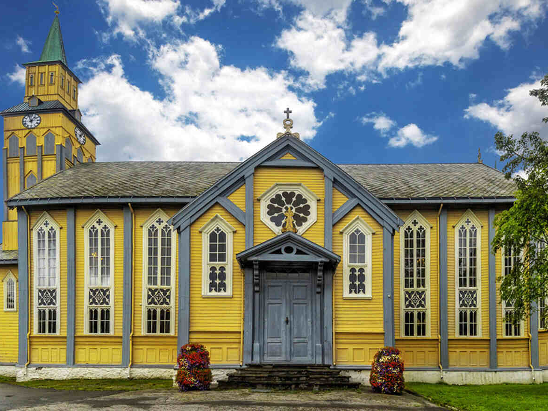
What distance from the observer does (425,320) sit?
21.4 metres

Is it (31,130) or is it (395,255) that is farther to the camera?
(31,130)

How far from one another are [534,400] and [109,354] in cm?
1454

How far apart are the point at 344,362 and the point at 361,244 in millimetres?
3836

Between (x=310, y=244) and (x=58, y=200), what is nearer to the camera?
(x=310, y=244)

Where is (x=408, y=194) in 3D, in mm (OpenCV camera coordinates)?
(5185, -406, 21554)

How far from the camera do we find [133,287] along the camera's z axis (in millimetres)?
21306

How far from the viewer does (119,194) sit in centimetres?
2123

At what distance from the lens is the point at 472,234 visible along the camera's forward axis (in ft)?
70.7

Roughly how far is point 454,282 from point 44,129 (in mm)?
23955

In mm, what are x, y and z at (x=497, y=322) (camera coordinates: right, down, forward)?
(8502, 4447, 21164)

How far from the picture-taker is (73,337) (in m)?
21.2

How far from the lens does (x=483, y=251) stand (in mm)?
21416

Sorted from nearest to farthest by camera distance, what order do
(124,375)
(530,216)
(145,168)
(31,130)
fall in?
1. (530,216)
2. (124,375)
3. (145,168)
4. (31,130)

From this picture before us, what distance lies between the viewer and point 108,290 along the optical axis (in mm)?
21405

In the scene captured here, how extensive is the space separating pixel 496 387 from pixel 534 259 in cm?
501

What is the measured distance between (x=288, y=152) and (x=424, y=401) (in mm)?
8736

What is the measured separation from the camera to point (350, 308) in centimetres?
1805

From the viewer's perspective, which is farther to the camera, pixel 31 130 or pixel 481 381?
pixel 31 130

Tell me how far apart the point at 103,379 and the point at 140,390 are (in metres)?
4.51

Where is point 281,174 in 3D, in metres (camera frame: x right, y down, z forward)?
(0.23, -1.02, 18.67)

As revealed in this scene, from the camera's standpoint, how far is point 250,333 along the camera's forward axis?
17707 millimetres

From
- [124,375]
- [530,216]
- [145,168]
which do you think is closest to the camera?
[530,216]
